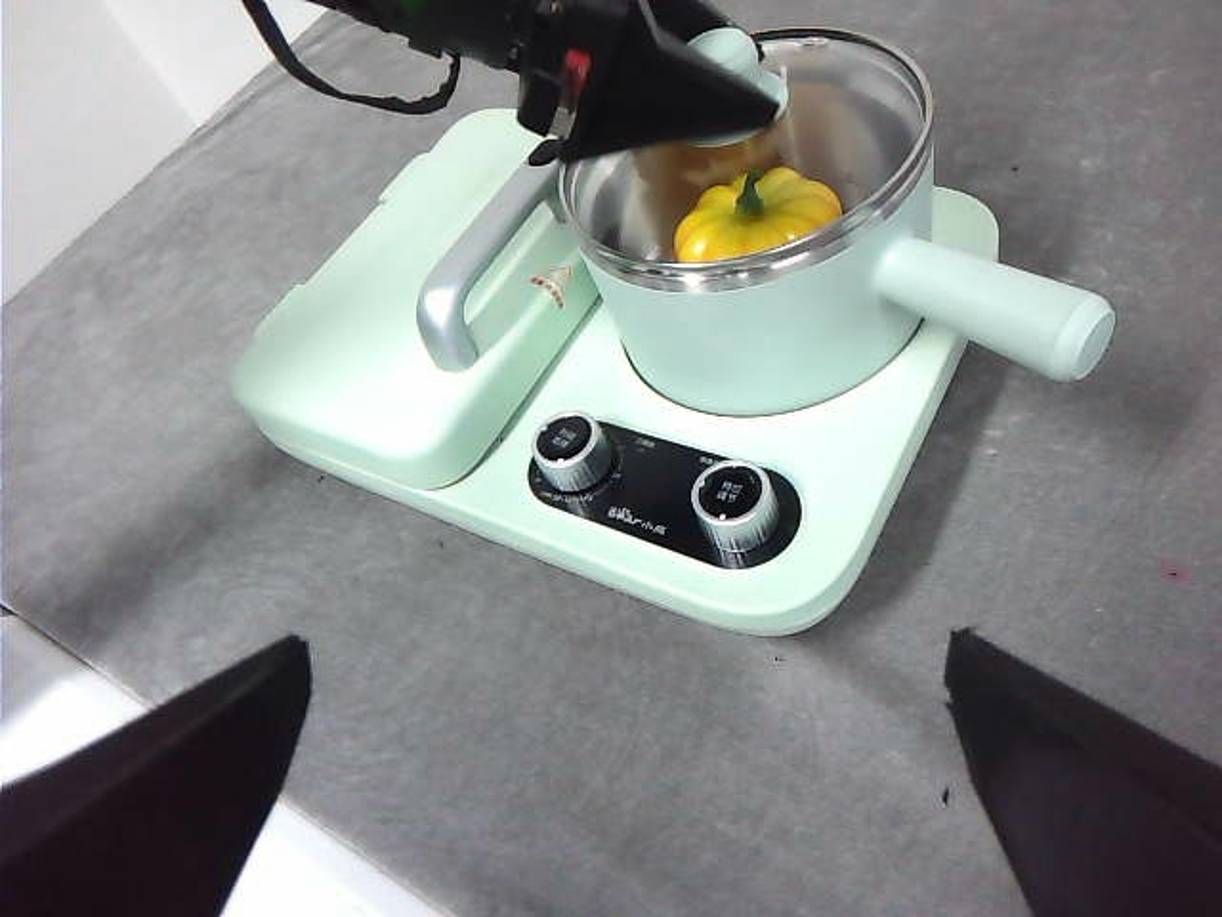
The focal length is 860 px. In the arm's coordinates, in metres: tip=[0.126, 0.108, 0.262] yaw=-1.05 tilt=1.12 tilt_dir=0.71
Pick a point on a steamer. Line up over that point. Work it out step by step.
Steamer: at (764, 344)
Going straight down, the gripper lands: below the image
Gap right in the image: about 0.009 m
Gap up in the image: about 0.206 m
Image right, in the arm's axes = (cos(yaw), sin(yaw)) = (cos(-1.05), sin(-1.05)) = (0.498, -0.867)
Image up, in the arm's axes = (-sin(yaw), cos(yaw)) = (0.867, 0.498)
Move = gap right * image right + gap up * image up = 0.009 * (0.498, -0.867) + 0.206 * (0.867, 0.498) = (0.183, 0.095) m
Goal = tip + move = (0.126, 0.108) + (0.183, 0.095) = (0.309, 0.203) m
Length of the move = sqrt(0.183^2 + 0.095^2) = 0.206 m
Already lined up (within 0.02 m)? 0.206 >= 0.02, so no
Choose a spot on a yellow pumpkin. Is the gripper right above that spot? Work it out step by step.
Yellow pumpkin: at (758, 214)
Going straight down, the gripper lands: below the image
Gap right in the image: about 0.015 m
Gap up in the image: about 0.281 m
Image right, in the arm's axes = (cos(yaw), sin(yaw)) = (cos(-1.05), sin(-1.05)) = (0.498, -0.867)
Image up, in the arm's axes = (-sin(yaw), cos(yaw)) = (0.867, 0.498)
Move = gap right * image right + gap up * image up = 0.015 * (0.498, -0.867) + 0.281 * (0.867, 0.498) = (0.251, 0.127) m
Goal = tip + move = (0.126, 0.108) + (0.251, 0.127) = (0.377, 0.235) m
Length of the move = sqrt(0.251^2 + 0.127^2) = 0.281 m
Lined up (within 0.02 m)? 0.281 >= 0.02, so no
